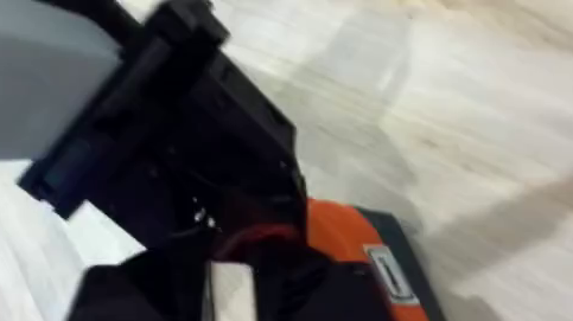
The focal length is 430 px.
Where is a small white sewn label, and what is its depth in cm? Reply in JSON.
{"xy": [388, 270], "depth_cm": 23.9}
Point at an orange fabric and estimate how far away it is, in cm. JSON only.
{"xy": [341, 231], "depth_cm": 24.5}
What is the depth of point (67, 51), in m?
0.13
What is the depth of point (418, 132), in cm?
29.9
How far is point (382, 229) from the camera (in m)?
0.27
